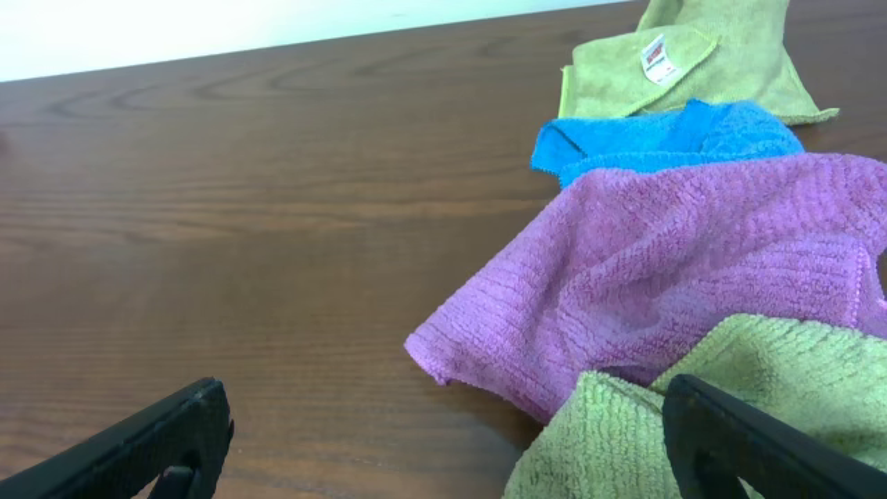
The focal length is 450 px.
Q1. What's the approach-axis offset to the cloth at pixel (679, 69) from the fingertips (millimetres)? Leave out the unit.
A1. 293

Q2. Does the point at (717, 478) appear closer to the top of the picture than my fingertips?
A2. no

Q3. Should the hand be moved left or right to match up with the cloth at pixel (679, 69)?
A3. right

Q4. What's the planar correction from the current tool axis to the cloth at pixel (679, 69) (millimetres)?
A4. right: 180, then up: 53

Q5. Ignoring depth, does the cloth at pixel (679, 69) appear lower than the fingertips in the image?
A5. no

